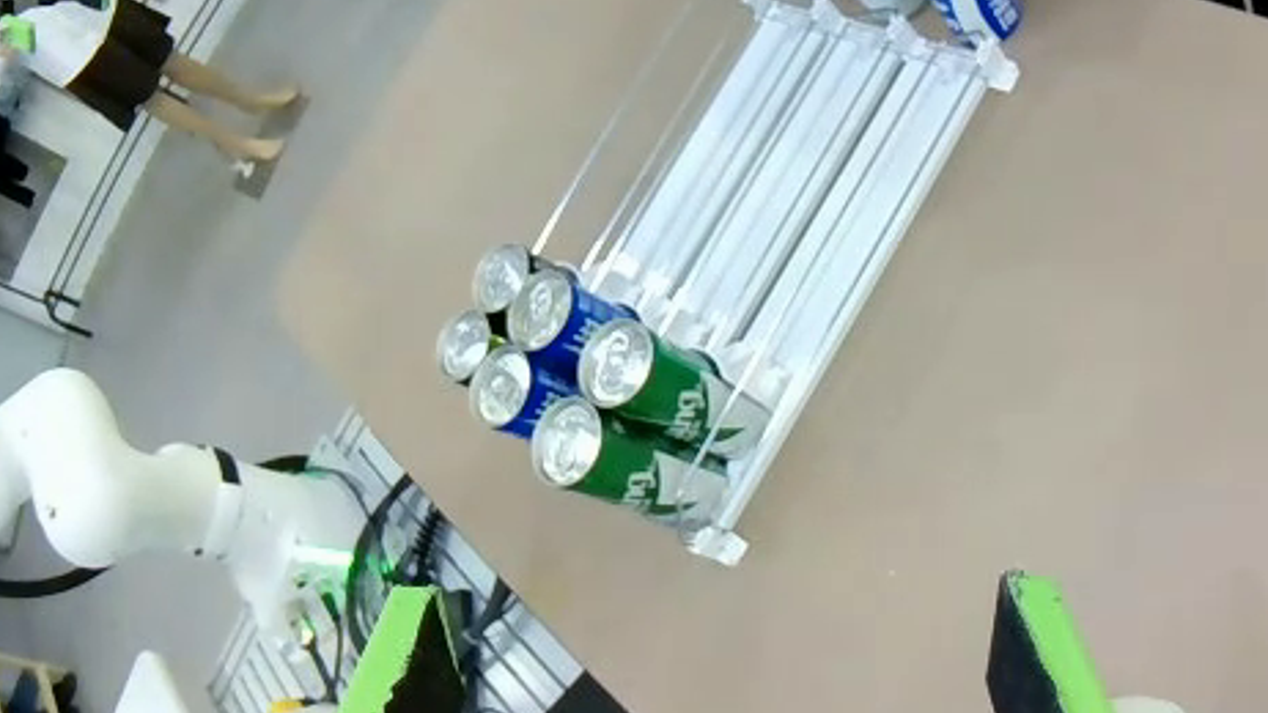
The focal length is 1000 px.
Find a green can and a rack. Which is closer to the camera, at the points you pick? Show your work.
Green can: pixel (654, 385), depth ≈ 54.8 cm
Rack: pixel (808, 124), depth ≈ 72.2 cm
Depths: 54.8 < 72.2
Closer to the camera: green can
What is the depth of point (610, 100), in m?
0.862
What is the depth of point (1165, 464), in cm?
50.5
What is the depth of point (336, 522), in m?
1.027
